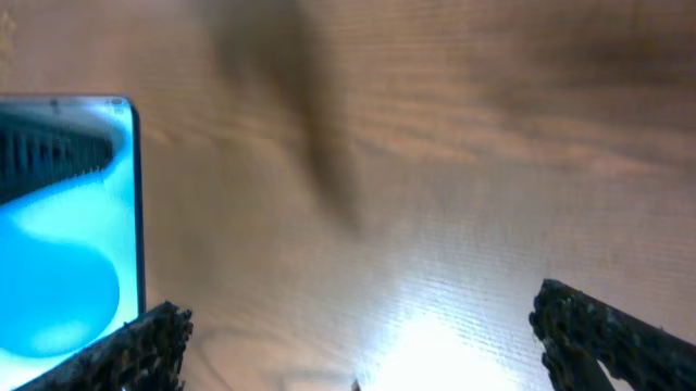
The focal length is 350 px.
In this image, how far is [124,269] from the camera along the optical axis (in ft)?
0.597

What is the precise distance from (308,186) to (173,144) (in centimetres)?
19.8

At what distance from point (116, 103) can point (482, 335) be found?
269mm

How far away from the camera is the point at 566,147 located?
22.3 cm

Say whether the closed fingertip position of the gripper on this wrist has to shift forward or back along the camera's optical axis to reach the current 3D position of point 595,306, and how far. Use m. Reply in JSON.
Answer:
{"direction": "back", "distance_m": 0.017}

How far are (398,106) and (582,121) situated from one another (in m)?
0.124

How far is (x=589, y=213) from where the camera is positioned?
216 mm

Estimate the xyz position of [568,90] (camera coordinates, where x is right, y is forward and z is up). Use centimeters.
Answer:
(14.3, 22.4, 6.6)

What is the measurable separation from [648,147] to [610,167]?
21 mm

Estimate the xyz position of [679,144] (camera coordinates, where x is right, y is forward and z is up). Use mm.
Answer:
(189, 197, 28)

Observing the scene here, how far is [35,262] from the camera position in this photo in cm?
16.9

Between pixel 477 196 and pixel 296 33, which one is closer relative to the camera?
pixel 477 196

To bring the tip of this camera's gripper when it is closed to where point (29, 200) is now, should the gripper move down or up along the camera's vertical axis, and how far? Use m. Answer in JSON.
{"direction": "up", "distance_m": 0.032}

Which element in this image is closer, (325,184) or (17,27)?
(325,184)

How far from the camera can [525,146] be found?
234 millimetres

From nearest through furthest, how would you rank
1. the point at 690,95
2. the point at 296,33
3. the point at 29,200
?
the point at 29,200
the point at 690,95
the point at 296,33

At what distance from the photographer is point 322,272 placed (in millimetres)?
306

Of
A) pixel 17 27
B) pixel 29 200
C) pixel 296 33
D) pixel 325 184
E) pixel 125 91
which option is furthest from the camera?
pixel 17 27

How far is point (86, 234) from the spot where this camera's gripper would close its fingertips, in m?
0.155

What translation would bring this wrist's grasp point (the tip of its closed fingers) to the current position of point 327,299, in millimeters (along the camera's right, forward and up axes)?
(-14, 207, -55)

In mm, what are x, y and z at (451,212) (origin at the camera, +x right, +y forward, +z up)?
(78, 256, -13)

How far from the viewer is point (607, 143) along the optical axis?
0.699 ft

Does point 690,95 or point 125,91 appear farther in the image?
point 125,91

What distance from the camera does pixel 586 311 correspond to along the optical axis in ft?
0.249

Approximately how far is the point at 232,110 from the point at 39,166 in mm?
214

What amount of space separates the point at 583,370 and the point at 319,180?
249 millimetres

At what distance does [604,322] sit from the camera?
7.1 cm
